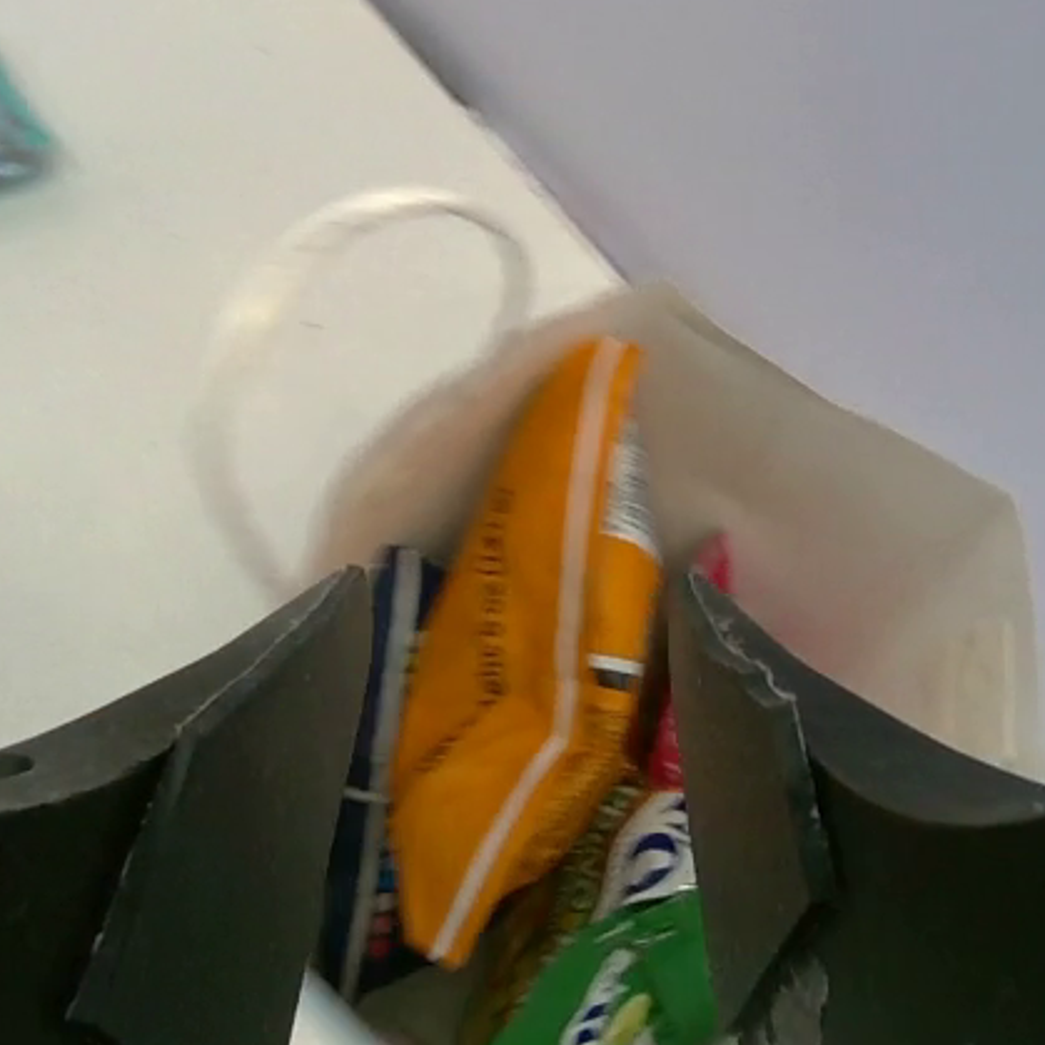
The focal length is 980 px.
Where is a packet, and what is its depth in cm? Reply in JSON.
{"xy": [527, 674], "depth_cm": 26.5}
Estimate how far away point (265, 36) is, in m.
0.60
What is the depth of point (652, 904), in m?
0.24
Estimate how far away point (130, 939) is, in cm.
6.8
